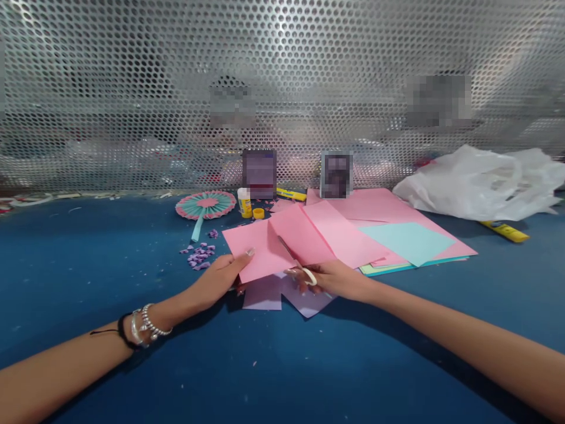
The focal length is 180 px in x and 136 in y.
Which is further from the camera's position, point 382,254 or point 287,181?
point 287,181

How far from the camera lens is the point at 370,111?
1.143 m

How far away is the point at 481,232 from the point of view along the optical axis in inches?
16.34

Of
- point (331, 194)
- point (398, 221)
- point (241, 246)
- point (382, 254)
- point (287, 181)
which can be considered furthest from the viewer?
point (287, 181)

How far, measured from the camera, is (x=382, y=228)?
0.388 metres

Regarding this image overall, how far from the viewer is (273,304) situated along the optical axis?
260mm

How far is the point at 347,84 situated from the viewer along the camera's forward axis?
1068mm

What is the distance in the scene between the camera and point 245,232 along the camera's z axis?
0.278 m

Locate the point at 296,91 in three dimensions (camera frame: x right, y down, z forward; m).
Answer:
(0.080, -0.947, 1.090)

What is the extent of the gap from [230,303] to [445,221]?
0.517 metres

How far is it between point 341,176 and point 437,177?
0.721 feet

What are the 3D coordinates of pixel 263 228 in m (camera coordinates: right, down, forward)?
(-0.031, 0.034, 0.287)

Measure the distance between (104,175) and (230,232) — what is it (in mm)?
598

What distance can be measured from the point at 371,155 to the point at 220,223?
754mm

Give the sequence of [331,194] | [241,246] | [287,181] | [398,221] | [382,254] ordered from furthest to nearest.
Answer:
[287,181]
[331,194]
[398,221]
[382,254]
[241,246]

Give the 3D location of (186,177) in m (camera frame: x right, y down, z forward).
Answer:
(-0.309, -0.144, 0.583)

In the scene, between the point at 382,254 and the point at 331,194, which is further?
the point at 331,194

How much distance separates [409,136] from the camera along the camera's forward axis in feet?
2.891

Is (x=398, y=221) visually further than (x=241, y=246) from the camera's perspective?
Yes

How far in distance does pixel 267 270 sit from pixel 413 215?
0.397m

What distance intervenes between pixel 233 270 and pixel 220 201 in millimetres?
283

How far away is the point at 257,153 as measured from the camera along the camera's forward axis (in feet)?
1.412

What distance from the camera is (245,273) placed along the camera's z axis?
243mm
